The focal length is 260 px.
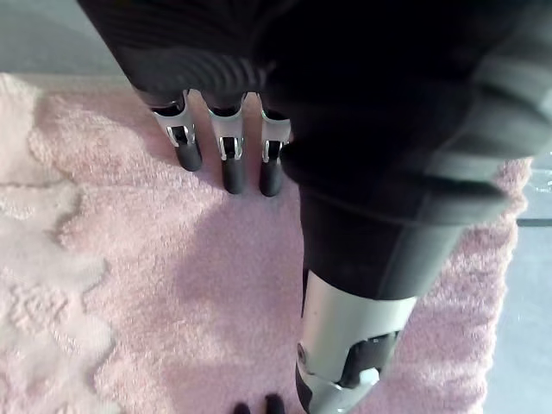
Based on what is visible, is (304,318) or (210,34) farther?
(304,318)

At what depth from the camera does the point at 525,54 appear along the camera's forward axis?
41 millimetres

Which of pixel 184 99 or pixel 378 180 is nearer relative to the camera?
pixel 378 180

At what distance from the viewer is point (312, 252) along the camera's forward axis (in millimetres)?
68

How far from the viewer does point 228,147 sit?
0.164 meters

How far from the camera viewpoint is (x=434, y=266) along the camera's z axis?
63 millimetres

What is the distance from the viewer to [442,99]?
4.1 cm

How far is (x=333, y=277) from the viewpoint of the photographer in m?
0.064

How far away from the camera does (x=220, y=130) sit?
15.0cm

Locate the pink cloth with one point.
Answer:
(130, 285)

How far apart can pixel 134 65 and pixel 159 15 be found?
1.02 inches

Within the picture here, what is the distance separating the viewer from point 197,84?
0.092m

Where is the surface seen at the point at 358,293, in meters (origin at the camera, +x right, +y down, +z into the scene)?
(0.018, 0.019, 0.061)

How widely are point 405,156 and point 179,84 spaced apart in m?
0.083

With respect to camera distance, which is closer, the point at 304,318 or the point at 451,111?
the point at 451,111

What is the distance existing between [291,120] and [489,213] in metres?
0.049

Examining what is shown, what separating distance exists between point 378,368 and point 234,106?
121 millimetres

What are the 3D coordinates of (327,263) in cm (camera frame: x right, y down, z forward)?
(1.1, 1.2, 6.3)
